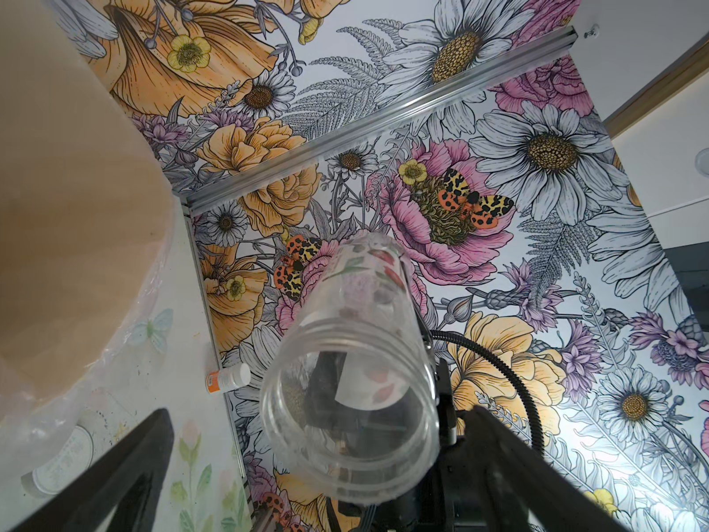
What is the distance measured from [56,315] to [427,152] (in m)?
0.722

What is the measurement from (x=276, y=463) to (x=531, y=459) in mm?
778

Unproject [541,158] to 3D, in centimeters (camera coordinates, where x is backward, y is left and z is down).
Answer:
(-69.3, -40.1, -22.1)

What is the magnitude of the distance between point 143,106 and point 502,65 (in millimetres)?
743

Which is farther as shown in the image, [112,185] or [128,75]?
[128,75]

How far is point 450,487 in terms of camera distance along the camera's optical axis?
236 millimetres

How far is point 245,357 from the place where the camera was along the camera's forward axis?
2.414 ft

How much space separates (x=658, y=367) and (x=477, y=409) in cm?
77.2

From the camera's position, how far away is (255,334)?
29.03 inches

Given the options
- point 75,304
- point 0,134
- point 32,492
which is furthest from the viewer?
point 32,492

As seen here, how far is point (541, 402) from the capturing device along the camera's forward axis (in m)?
0.656

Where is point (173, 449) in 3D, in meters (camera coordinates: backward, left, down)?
(-0.473, 0.302, 0.285)

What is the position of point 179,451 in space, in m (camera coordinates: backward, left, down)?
(-0.485, 0.298, 0.294)

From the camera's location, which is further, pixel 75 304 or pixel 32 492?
pixel 32 492

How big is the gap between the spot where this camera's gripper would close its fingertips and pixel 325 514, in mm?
760

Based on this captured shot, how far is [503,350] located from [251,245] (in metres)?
0.628

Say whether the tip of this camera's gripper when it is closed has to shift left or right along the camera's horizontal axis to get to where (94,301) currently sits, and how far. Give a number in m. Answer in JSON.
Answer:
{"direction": "left", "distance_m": 0.144}

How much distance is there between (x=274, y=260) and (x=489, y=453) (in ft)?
2.315

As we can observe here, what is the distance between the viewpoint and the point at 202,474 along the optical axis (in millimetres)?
520

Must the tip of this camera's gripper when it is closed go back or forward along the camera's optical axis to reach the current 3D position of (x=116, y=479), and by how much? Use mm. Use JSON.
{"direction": "back", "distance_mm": 30}

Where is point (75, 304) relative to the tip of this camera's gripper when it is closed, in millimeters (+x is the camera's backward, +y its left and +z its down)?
(-64, 155, -26)

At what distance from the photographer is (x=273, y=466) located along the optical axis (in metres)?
0.706

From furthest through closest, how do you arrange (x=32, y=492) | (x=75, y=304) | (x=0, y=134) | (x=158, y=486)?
(x=32, y=492) → (x=0, y=134) → (x=75, y=304) → (x=158, y=486)

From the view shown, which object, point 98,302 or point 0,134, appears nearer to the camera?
point 98,302

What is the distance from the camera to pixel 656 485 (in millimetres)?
625

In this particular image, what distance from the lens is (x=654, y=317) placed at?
64.6cm

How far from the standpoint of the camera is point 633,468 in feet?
2.070
